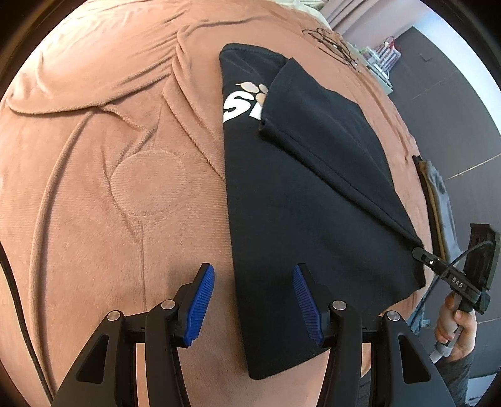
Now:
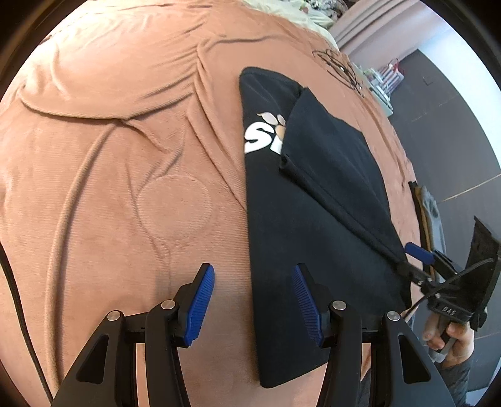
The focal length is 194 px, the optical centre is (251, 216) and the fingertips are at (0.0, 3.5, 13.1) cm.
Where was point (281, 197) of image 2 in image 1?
[262, 163]
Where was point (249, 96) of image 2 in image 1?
[228, 69]
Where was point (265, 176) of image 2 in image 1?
[244, 141]
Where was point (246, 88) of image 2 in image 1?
[226, 62]
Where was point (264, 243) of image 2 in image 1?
[244, 213]
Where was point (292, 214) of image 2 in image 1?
[276, 181]
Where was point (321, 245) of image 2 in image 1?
[313, 216]
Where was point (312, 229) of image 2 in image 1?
[303, 197]
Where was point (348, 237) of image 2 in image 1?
[345, 208]
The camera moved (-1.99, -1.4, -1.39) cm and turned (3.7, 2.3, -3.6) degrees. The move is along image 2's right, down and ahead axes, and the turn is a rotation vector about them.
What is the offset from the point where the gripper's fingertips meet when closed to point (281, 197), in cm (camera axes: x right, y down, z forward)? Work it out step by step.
Match in image 1: (262, 163)
Lens distortion: small
With the camera's turn undone = (262, 163) rotated by (-3.7, -2.3, 3.6) degrees = (257, 177)
Parallax in x = 257 − 281 = -24 px
Pixels from centre = 257 − 251 = 6 px
Depth = (focal length × move right − pixels from centre × move ahead) ÷ parallax = (194 × (-1.99) − 6 × (-1.39)) ÷ (-24) = (-386.06 − (-8.34)) ÷ (-24) = -377.72 ÷ (-24) = 15.7 cm
Right of the camera = (x − centre x) × depth ÷ focal length = (281 − 251) × 15.7 ÷ 194 = 2.4 cm
Down from the camera = (y − centre y) × depth ÷ focal length = (197 − 216) × 15.7 ÷ 194 = -1.5 cm
From the fingertips = (right, down, depth) − fingertips = (2.4, -1.5, 15.7) − (0.0, 3.5, 13.1) = (2.4, -5.0, 2.6) cm
If I closed now, would that point be between the fingertips? no
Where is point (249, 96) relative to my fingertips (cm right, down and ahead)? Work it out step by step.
Match in image 1: (228, 69)
Lens distortion: too large to triangulate
Depth by eye ≈ 18.9 cm
Right of the camera ≈ -0.2 cm
Down from the camera ≈ -13.6 cm
From the fingertips = (right, down, depth) − fingertips = (-0.2, -13.6, 18.9) − (0.0, 3.5, 13.1) = (-0.2, -17.1, 5.8) cm
If I closed now, would that point be between the fingertips? no
